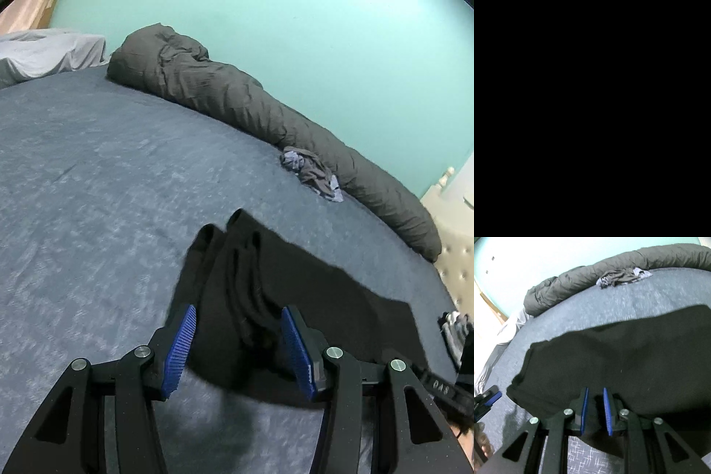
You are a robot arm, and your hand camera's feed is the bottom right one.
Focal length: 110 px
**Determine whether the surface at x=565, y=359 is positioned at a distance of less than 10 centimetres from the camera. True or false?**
false

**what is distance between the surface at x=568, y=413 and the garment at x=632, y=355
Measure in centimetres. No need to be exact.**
10 centimetres

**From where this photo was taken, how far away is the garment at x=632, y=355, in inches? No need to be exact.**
5 inches

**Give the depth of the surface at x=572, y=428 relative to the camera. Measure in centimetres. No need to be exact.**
6 centimetres

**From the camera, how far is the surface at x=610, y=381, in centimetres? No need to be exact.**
13 centimetres

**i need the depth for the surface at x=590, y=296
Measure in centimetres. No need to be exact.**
48 centimetres

